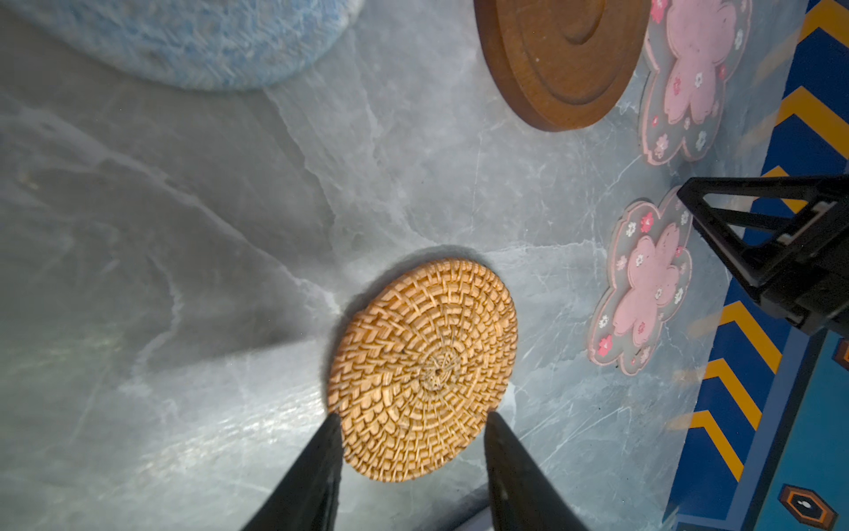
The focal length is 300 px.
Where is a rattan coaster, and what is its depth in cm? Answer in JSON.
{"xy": [422, 363], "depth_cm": 13.9}
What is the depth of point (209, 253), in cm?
9.3
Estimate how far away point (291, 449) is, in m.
0.122
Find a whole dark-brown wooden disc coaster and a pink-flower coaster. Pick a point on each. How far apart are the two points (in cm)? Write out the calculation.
Whole dark-brown wooden disc coaster: at (561, 48), depth ~ 13.4 cm
Pink-flower coaster: at (650, 262), depth ~ 24.0 cm
Gap across the image ~ 15.3 cm
Depth gap = 24.0 - 13.4 = 10.6 cm
Distance = sqrt(gap across the image**2 + depth gap**2) = sqrt(15.3**2 + 10.6**2) = 18.6 cm
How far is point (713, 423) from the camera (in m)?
0.439
